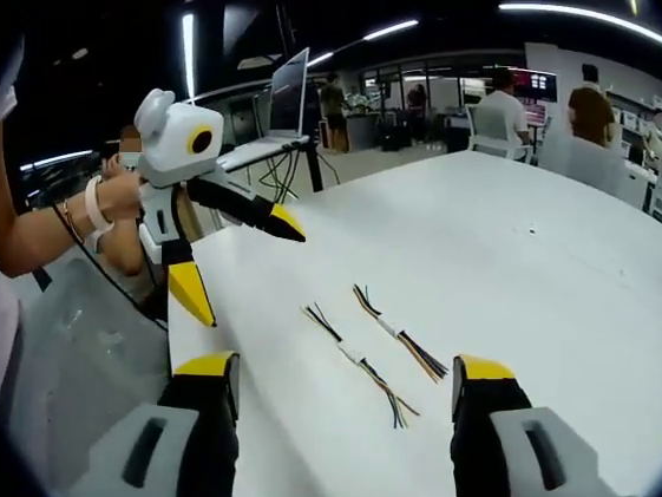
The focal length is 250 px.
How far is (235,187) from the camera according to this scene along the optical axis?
0.22m

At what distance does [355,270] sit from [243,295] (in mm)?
166

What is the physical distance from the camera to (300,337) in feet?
0.86

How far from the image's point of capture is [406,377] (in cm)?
19.9

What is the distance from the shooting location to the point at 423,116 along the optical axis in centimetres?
420.7

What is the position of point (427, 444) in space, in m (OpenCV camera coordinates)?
(0.074, 0.155, 0.139)

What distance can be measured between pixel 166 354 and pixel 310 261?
0.26 m

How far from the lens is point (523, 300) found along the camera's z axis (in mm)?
236

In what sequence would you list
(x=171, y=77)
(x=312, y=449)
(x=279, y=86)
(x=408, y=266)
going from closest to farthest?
(x=312, y=449)
(x=408, y=266)
(x=279, y=86)
(x=171, y=77)

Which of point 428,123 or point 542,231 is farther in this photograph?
point 428,123

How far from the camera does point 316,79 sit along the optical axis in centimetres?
482.7

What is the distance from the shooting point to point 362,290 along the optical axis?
313 mm

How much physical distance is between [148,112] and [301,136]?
0.47 metres

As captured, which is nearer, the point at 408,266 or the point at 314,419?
the point at 314,419

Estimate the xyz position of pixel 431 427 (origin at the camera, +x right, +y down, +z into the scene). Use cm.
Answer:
(8.0, 14.7, 15.1)

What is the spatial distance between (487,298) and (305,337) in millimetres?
224

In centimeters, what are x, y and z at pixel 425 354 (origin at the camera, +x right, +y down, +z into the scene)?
(9.1, 10.3, 21.3)

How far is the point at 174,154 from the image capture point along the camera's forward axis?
0.16 metres

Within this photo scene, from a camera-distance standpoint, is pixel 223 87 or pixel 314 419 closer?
pixel 314 419

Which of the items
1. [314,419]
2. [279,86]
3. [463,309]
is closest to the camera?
[314,419]

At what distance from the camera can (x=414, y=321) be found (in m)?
0.26

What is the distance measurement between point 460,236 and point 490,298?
15.1cm

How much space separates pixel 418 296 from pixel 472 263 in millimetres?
109
